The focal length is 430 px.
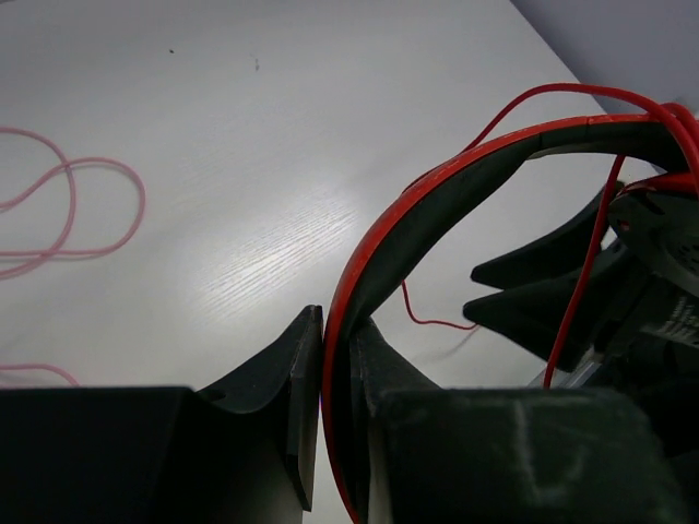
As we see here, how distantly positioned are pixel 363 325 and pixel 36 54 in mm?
556

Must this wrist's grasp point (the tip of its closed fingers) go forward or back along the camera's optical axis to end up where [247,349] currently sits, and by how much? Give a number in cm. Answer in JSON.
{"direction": "forward", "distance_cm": 27.4}

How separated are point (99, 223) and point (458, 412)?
0.476 meters

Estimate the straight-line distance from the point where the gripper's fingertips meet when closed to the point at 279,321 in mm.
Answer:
302

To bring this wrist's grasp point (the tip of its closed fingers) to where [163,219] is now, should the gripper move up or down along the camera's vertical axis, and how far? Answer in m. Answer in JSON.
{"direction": "up", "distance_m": 0.066}

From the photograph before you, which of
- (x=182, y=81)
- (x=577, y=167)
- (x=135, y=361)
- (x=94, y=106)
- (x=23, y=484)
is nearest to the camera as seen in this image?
(x=23, y=484)

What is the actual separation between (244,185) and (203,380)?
0.701ft

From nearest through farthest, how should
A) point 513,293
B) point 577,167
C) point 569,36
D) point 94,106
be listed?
point 513,293 → point 94,106 → point 577,167 → point 569,36

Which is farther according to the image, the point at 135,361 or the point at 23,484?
the point at 135,361

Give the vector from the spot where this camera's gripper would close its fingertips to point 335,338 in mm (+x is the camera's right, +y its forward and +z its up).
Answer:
(1, -35, -3)

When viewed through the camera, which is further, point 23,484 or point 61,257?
point 61,257

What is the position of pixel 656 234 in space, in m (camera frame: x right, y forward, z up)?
(0.111, 0.155, 0.012)

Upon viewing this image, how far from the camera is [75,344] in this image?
388 mm

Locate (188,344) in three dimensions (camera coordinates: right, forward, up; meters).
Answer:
(-0.159, 0.412, -0.074)

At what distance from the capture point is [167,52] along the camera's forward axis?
508 mm

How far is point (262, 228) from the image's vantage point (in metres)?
0.467

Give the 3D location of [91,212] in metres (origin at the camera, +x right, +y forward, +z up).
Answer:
(-0.264, 0.428, 0.056)

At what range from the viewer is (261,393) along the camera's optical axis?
2.89 inches

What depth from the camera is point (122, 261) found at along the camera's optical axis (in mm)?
421

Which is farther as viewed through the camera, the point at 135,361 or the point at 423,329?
the point at 423,329

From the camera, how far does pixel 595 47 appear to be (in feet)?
2.131

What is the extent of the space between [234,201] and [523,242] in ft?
1.180

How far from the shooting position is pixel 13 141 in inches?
16.95

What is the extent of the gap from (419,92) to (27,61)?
1.519 feet

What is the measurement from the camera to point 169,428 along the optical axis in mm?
33

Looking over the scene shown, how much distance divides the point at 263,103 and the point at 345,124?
0.103 meters

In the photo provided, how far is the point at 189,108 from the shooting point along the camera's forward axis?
49.1cm
